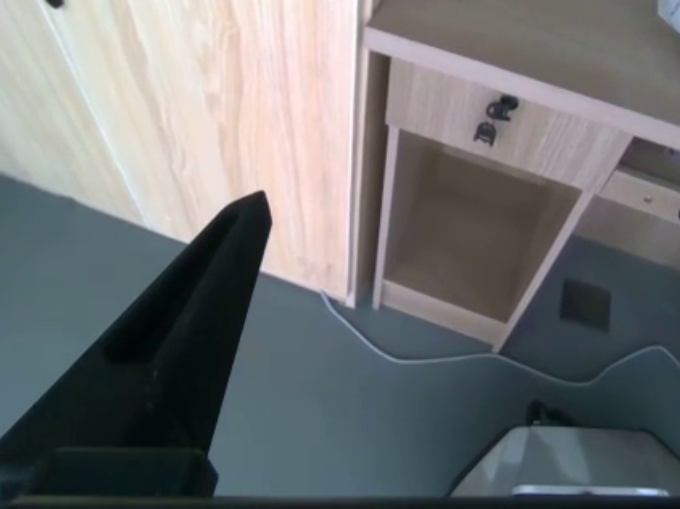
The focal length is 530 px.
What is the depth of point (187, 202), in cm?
93.4
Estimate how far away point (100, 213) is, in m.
1.160
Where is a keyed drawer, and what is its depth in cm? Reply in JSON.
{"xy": [543, 144], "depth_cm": 62.6}
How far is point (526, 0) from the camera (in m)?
0.637
